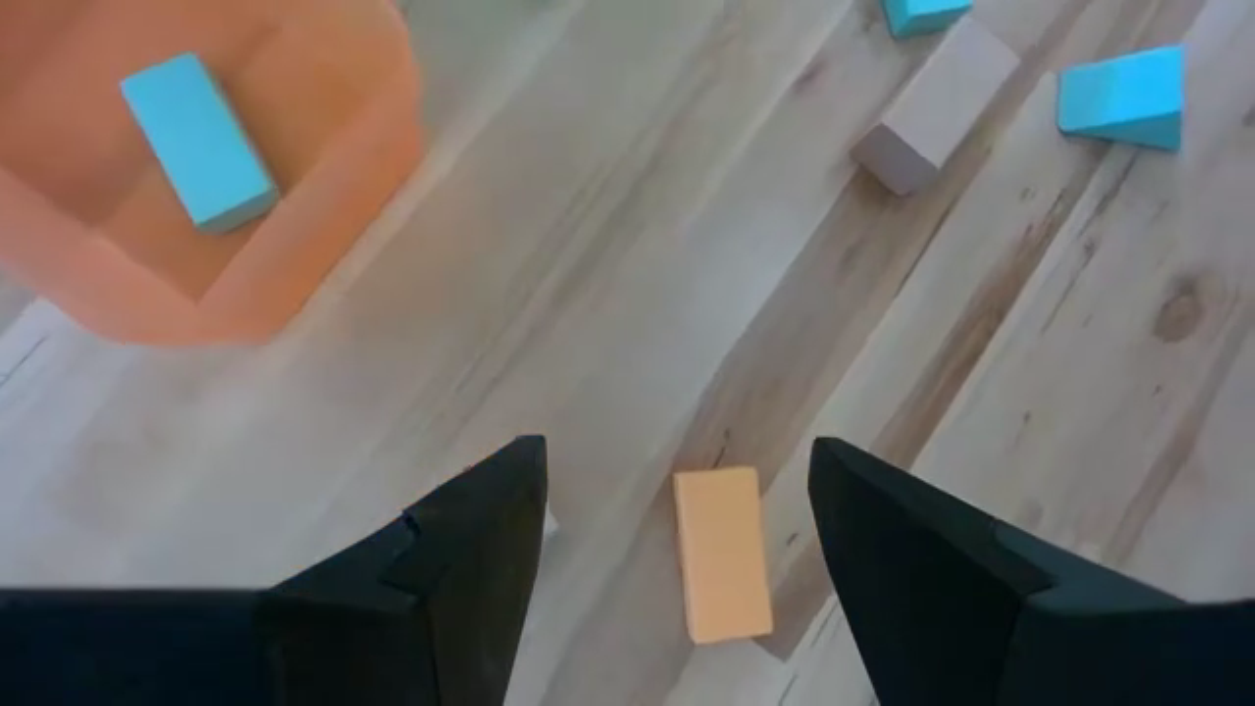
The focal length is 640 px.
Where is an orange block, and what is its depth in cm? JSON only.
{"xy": [720, 554], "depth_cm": 23.2}
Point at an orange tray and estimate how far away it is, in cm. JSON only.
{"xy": [295, 234], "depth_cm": 19.5}
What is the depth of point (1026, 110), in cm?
27.8
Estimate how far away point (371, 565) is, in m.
0.063
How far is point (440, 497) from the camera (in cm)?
8.0
